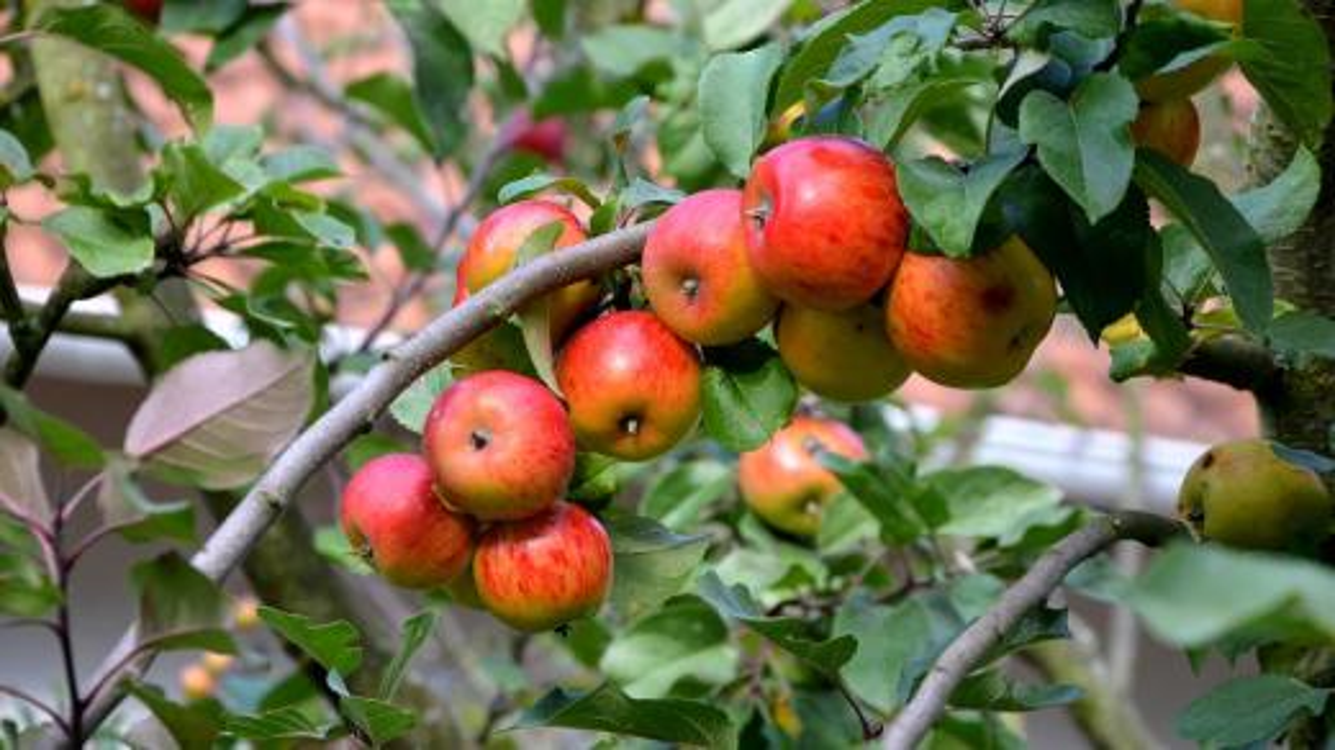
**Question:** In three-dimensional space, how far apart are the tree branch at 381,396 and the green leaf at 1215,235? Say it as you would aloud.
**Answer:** thirteen inches

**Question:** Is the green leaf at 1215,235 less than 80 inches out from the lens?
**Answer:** yes

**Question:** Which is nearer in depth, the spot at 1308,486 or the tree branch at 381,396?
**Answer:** the tree branch at 381,396

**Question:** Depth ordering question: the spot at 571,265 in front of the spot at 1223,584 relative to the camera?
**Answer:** no

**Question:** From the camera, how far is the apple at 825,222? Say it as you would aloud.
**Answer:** forty-four inches

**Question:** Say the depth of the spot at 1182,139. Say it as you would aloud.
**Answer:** forty-seven inches

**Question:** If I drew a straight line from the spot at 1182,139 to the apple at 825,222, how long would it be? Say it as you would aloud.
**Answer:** seven inches

